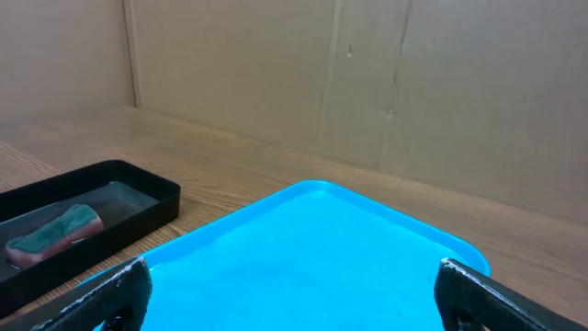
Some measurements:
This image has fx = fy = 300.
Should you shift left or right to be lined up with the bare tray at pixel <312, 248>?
right

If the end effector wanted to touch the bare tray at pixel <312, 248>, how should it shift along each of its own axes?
right 0.026 metres, down 0.188 metres, forward 0.233 metres

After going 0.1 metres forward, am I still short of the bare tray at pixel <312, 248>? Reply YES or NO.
YES

